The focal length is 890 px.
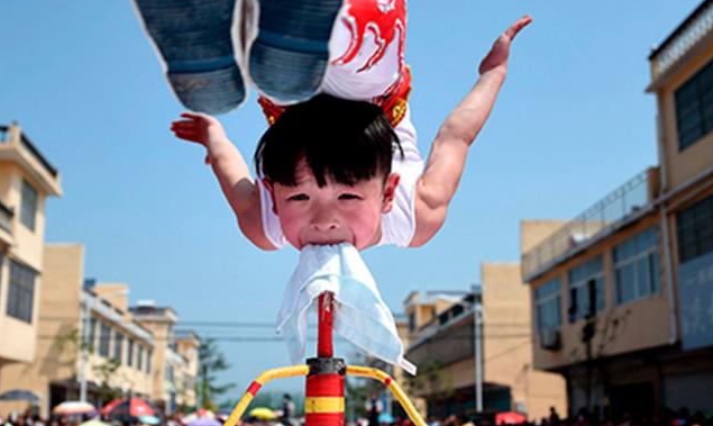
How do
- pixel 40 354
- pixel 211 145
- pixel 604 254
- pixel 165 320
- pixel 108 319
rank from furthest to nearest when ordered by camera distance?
pixel 165 320 → pixel 108 319 → pixel 40 354 → pixel 604 254 → pixel 211 145

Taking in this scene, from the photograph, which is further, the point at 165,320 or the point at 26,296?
the point at 165,320

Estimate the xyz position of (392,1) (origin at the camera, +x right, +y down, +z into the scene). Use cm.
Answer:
(13, -78, 329)

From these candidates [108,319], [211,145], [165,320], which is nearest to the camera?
[211,145]

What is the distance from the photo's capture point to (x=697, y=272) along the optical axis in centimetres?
1545

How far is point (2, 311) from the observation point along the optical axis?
77.3ft

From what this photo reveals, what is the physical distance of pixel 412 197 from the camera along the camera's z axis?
11.8 ft

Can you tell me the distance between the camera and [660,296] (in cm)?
1855

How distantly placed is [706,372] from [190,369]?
6550 cm

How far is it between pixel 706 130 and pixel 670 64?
1.91 m

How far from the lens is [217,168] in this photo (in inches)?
146

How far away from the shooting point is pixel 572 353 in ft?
77.8

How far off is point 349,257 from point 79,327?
3015cm

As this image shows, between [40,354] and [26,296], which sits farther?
[40,354]

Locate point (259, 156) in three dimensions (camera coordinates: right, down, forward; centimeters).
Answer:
(-38, -22, 347)

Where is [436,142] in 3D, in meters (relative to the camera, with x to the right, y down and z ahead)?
(0.33, -0.29, 3.67)

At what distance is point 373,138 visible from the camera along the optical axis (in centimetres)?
331

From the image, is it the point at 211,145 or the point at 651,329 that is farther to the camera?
the point at 651,329

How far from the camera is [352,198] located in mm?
3346

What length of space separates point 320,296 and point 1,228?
21826 millimetres

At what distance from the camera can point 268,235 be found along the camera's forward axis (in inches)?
143

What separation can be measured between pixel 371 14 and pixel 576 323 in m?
21.8

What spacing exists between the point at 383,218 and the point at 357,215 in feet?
0.73
